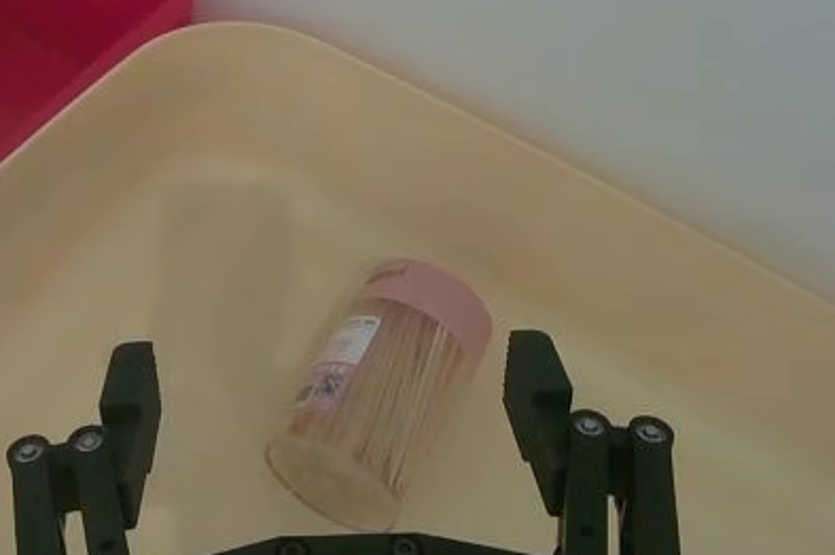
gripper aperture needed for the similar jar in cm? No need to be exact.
5 centimetres

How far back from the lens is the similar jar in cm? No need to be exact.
26 centimetres

